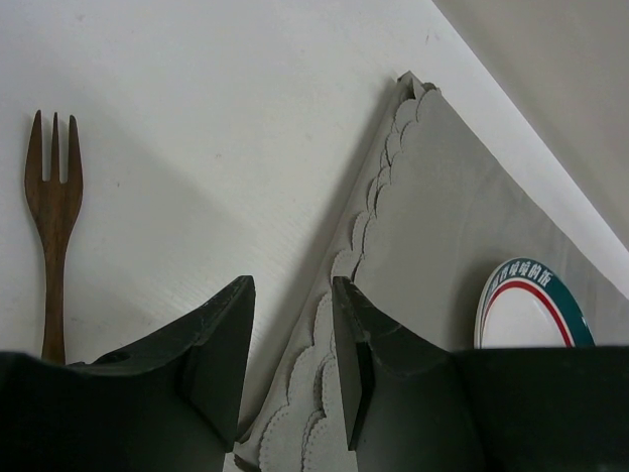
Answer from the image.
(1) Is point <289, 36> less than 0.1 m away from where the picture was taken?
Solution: no
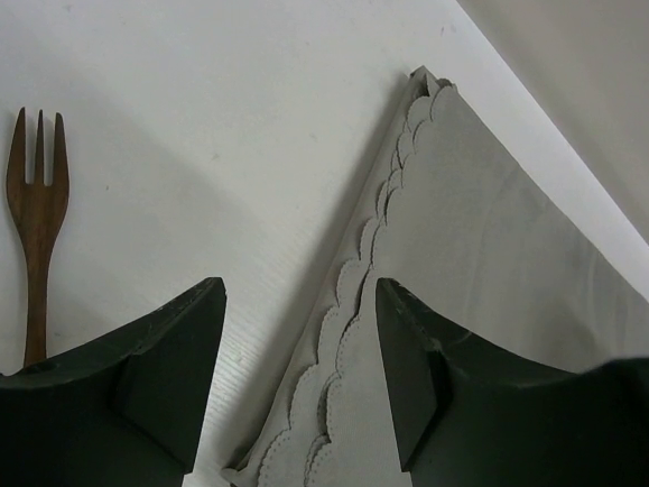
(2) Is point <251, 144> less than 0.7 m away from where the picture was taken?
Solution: yes
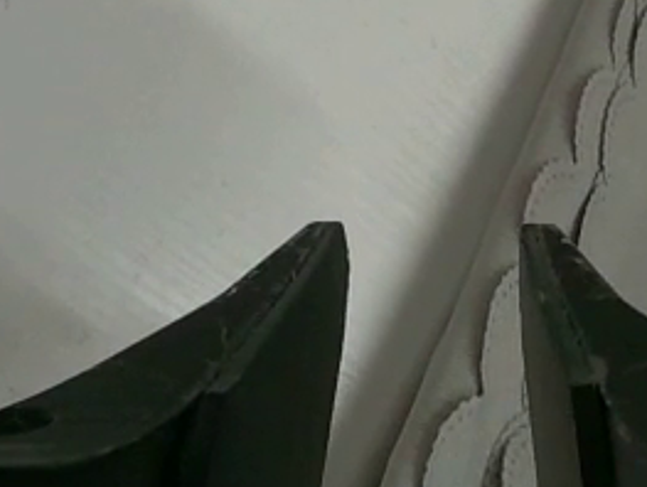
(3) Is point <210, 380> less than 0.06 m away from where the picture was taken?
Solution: no
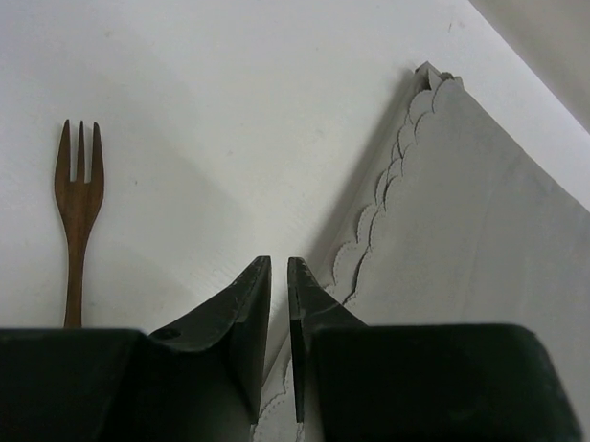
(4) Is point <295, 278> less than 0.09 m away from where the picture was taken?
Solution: no
